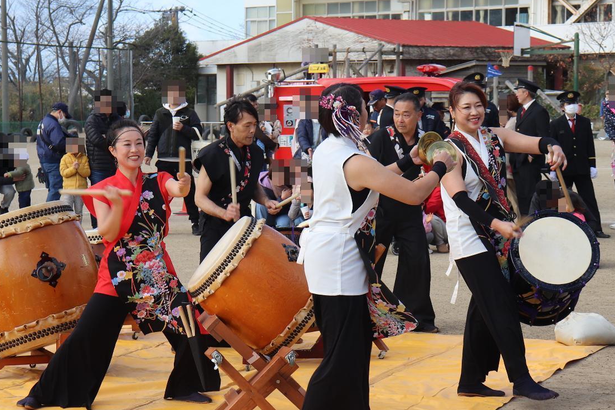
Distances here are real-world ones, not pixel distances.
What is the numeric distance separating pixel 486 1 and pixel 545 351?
45.7 m

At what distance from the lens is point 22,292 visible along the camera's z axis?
633cm

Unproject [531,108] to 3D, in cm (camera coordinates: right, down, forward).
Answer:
(242, -105, 1265)

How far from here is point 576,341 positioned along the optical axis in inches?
302

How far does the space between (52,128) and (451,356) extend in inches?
325

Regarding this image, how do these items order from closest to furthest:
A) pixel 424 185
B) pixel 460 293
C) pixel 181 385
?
1. pixel 424 185
2. pixel 181 385
3. pixel 460 293

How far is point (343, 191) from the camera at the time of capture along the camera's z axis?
16.4 ft

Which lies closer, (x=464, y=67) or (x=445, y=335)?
(x=445, y=335)

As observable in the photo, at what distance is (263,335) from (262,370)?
0.17m

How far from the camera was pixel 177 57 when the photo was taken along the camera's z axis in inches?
2042

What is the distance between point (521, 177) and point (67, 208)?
769 cm

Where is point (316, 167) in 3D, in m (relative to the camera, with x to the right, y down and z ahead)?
(0.04, -0.16, 5.06)

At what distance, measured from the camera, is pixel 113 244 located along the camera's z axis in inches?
229

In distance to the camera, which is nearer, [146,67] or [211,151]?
[211,151]

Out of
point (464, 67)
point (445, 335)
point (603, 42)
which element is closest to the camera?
point (445, 335)

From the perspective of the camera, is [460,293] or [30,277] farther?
[460,293]

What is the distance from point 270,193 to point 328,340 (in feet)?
13.1

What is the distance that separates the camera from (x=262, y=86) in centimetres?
2852

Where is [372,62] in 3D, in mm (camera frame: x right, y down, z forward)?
(1731, -3803, 30760)

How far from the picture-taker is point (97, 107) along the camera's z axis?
37.4 ft

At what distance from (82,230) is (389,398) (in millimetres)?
2055

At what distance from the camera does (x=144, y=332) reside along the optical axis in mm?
5965

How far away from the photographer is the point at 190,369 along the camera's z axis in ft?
20.6
